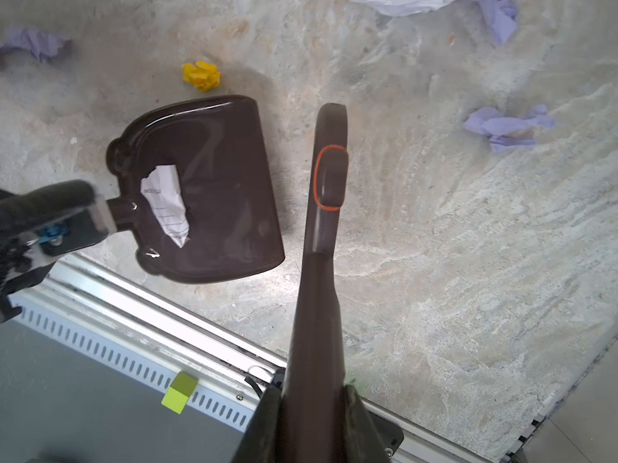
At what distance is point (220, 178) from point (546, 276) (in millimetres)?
393

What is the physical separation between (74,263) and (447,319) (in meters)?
0.496

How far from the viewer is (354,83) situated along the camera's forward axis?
1.028 feet

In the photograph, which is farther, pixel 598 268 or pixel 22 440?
pixel 22 440

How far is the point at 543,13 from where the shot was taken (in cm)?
29.6

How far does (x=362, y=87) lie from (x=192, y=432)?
0.493 m

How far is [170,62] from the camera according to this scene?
317 millimetres

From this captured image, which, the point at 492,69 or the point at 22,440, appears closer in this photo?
the point at 492,69

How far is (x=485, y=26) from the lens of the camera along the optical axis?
0.300m

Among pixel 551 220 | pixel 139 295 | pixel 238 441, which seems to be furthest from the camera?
pixel 238 441

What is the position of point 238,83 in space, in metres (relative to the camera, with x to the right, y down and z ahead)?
(-0.081, -0.154, 0.318)

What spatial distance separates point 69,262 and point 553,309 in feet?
2.055

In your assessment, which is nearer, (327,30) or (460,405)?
(327,30)

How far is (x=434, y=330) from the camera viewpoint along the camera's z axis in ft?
1.175

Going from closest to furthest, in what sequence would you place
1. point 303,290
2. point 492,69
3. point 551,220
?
point 303,290, point 492,69, point 551,220

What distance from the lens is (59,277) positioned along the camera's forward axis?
36.7 centimetres

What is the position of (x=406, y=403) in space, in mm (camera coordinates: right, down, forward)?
(135, 223, 377)

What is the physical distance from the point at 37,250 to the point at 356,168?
28.7 cm

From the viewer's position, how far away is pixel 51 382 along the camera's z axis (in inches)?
15.48

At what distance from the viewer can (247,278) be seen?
1.172 feet

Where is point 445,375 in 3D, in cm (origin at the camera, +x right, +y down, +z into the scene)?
(18.2, 18.2, 36.8)

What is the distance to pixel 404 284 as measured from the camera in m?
0.349

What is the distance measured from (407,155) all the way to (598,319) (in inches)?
12.00
